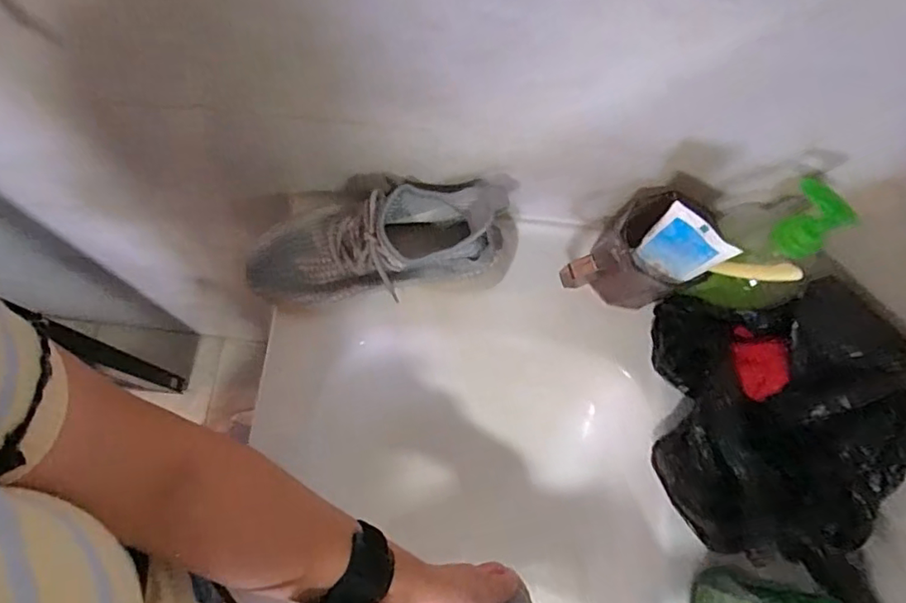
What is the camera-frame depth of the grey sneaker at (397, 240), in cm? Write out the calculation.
Opposite edges: (248, 255), (515, 223)
Physical size across the line of sight ≈ 23.4 cm
Size in pixels = √((515 − 248)² + (255 − 223)²) = 269 px
Focal length ≈ 560 px
Depth = focal length × physical size ÷ size in pixels = 560 × 23.4 ÷ 269 = 48.7 cm
